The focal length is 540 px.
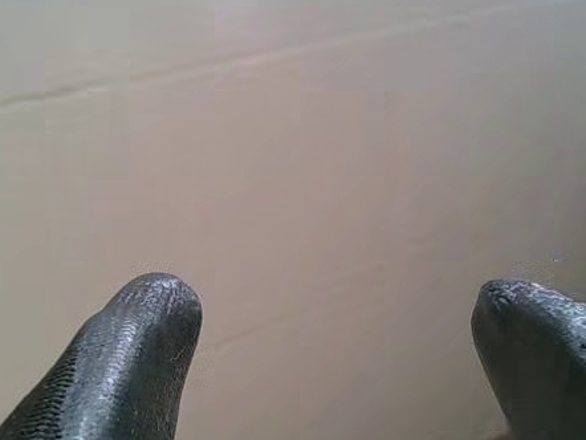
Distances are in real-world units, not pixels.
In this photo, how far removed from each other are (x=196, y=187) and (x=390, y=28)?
0.17 metres

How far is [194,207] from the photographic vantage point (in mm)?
389

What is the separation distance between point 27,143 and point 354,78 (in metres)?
0.22

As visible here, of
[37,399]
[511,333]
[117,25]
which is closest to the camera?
[37,399]

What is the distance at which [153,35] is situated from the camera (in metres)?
0.31

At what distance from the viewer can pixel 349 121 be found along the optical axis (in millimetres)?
402

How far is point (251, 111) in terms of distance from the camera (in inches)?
14.45

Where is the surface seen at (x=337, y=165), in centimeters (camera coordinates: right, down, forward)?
(3.4, -4.2, 41.7)

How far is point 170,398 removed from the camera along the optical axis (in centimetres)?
8.3

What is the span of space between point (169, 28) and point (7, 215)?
0.505 feet

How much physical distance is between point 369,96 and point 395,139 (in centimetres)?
4.8

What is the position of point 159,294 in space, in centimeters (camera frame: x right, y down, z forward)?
(-2.2, 1.3, 9.0)

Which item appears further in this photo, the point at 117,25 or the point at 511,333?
the point at 117,25

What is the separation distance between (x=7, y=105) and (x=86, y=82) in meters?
0.04

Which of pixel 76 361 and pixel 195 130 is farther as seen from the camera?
pixel 195 130

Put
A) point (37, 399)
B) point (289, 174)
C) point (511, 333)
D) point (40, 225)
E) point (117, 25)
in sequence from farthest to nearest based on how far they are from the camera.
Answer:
point (289, 174), point (40, 225), point (117, 25), point (511, 333), point (37, 399)

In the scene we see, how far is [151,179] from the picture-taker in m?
0.36

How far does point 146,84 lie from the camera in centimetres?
32.8

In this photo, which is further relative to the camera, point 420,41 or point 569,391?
point 420,41

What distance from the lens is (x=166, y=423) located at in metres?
0.08

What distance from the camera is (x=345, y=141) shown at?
41.0 centimetres

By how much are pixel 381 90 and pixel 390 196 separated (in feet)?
0.31

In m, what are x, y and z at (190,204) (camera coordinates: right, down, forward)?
(-0.074, -0.011, 0.386)
